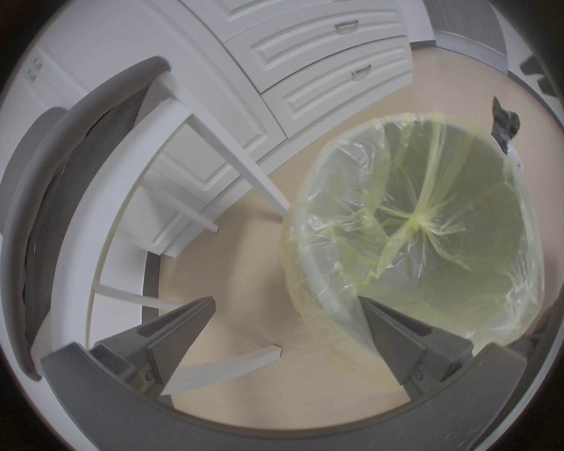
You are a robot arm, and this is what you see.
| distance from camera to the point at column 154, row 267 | 743 mm |
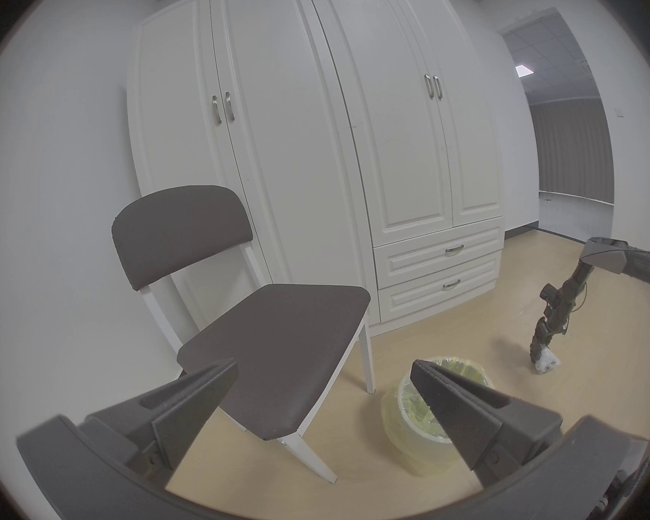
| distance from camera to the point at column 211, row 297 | 679 mm |
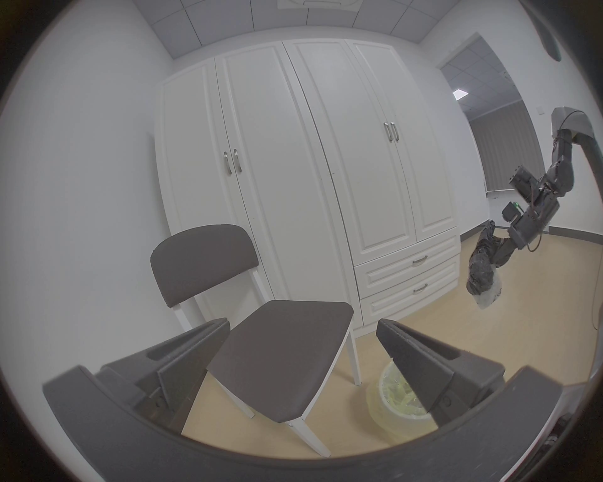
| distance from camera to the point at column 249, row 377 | 288 mm |
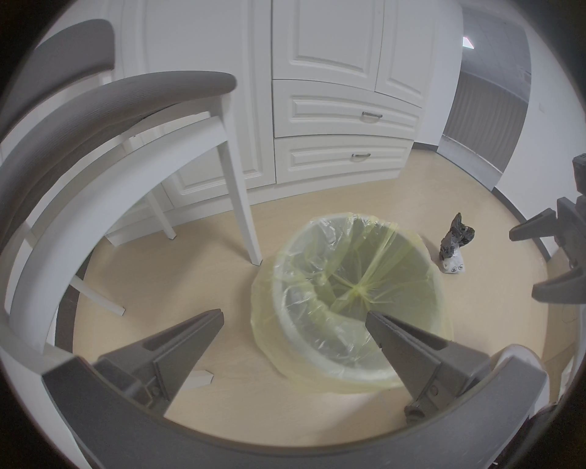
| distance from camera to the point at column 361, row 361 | 120 mm |
